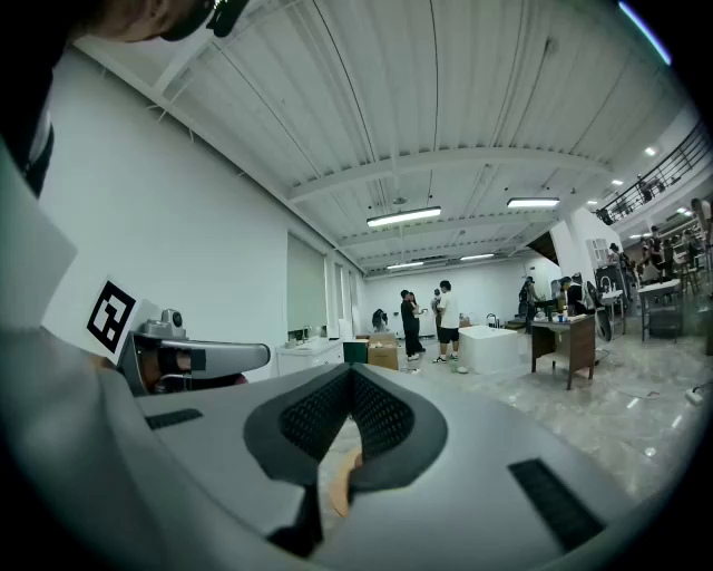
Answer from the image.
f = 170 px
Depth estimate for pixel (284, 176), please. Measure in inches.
approximately 72.5 in
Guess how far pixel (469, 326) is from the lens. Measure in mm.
approximately 4560 mm
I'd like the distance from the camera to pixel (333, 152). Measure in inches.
approximately 62.4 in
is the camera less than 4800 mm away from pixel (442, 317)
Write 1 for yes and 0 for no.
1
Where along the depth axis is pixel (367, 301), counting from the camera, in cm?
approximately 531.3 cm
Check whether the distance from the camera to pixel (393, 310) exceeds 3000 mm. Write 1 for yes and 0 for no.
1
